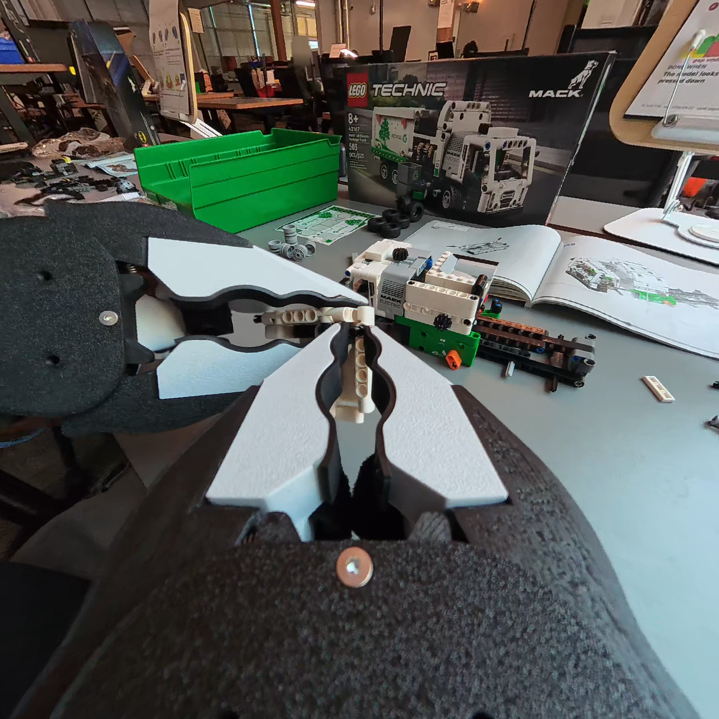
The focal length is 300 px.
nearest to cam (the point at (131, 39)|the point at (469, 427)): the point at (469, 427)
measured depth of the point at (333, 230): 484 mm
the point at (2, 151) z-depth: 1045 mm
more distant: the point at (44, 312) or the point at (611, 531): the point at (611, 531)
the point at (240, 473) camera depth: 69 mm
